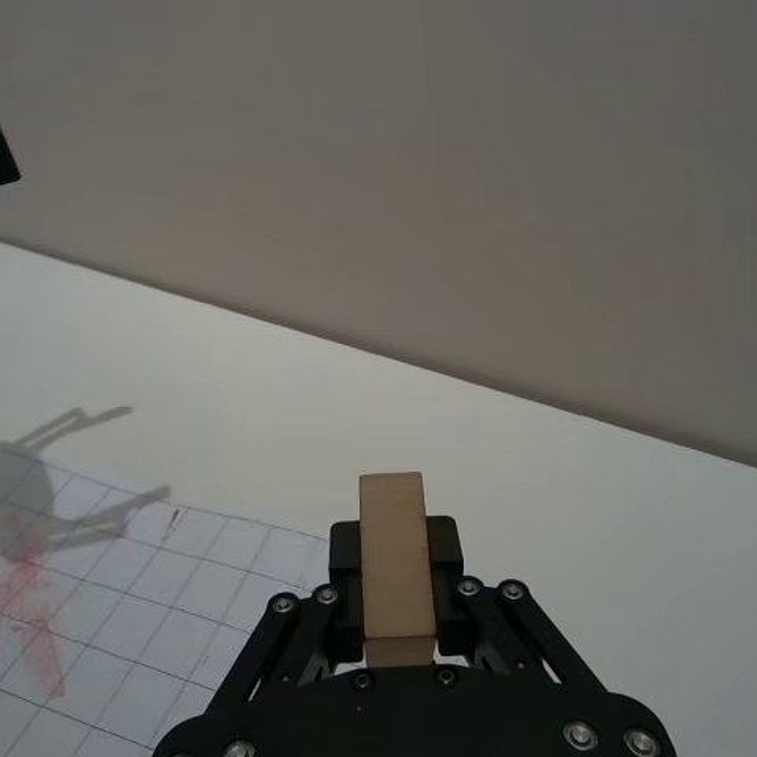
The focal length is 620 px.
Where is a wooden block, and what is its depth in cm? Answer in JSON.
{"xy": [401, 631], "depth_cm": 14.3}
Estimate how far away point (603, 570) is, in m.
0.311
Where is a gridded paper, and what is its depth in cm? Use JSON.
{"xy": [65, 614], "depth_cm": 29.2}
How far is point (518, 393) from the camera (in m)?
0.421
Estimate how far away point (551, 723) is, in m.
0.099
